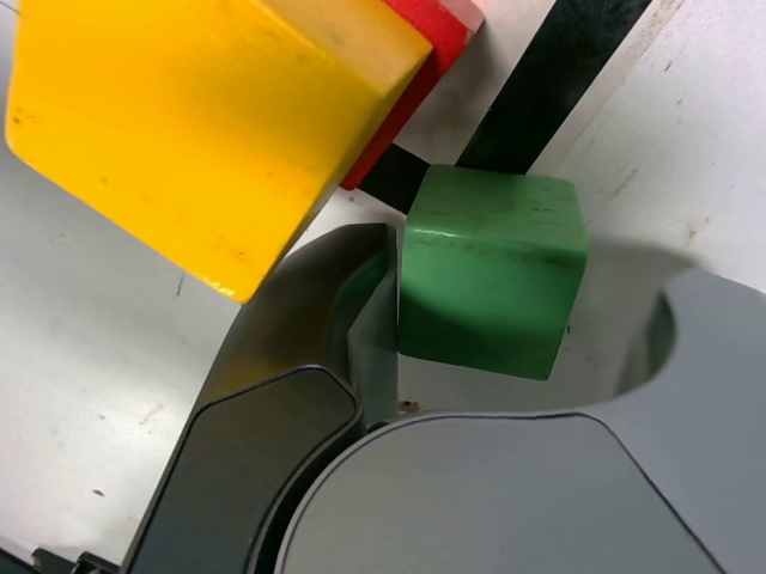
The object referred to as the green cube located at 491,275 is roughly 5.1 centimeters long.
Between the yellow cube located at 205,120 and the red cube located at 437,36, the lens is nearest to the yellow cube.
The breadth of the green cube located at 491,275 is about 3.6 centimeters.
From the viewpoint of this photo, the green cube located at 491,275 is 9.7 centimeters away.
